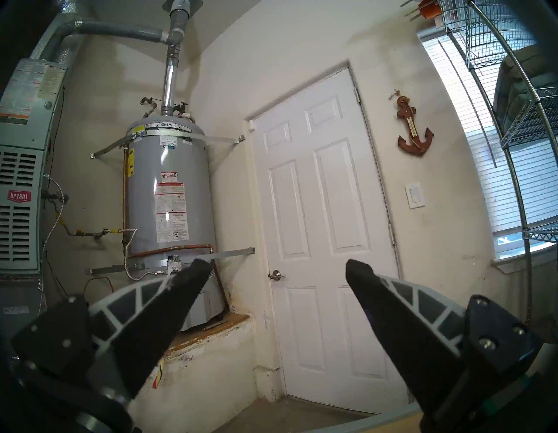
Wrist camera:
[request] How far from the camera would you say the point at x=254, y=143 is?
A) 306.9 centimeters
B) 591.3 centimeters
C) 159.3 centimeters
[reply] C
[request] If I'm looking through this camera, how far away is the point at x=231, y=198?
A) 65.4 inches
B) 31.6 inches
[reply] A
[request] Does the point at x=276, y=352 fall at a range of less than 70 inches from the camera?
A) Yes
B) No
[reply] A
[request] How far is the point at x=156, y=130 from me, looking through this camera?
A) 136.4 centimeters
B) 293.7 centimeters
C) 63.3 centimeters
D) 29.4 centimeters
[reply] A
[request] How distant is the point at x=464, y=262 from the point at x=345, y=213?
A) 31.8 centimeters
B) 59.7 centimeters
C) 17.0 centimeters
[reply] B
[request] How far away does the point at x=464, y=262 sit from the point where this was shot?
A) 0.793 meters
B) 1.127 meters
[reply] A
